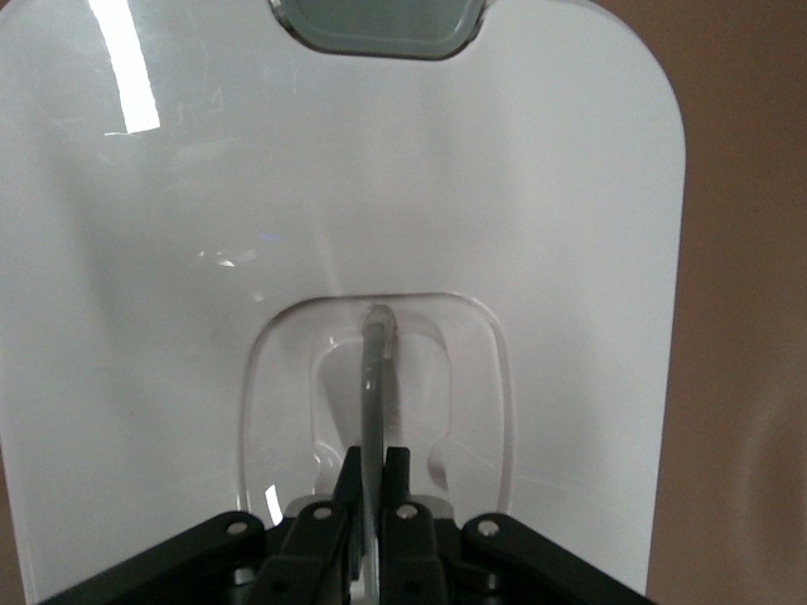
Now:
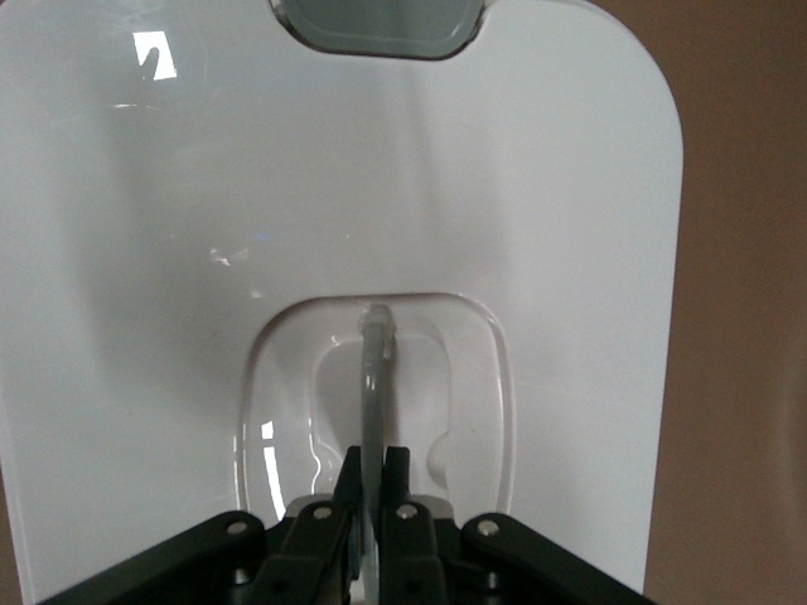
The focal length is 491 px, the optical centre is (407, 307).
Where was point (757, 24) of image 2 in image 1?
[736, 132]
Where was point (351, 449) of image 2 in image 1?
on the gripper
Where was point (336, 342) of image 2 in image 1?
moved
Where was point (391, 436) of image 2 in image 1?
moved
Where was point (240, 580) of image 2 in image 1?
on the gripper
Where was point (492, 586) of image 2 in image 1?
on the gripper
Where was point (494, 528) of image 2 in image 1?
on the gripper
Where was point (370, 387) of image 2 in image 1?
moved
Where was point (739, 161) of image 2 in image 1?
[714, 257]
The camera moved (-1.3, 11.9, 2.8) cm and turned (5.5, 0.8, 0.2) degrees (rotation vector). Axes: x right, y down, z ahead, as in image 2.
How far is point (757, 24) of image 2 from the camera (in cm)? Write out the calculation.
In image 1: (736, 132)
Lens distortion: small
With the camera's turn undone = (736, 132) rotated by (-5.5, -0.8, -0.2) degrees = (716, 184)
Shift in y = 184 - 24 = 160 px
Pixels from centre = 184 - 307 = -123 px
Depth = (focal length × move down - pixels from centre × move ahead) / shift = (491 × 11.9 - (-123) × 2.8) / 160 = (5842.9 - (-344.4)) / 160 = 6187.3 / 160 = 38.7 cm
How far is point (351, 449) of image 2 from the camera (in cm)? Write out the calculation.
In image 1: it moves with the camera, so can't triangulate
Estimated depth ≈ 15.8 cm
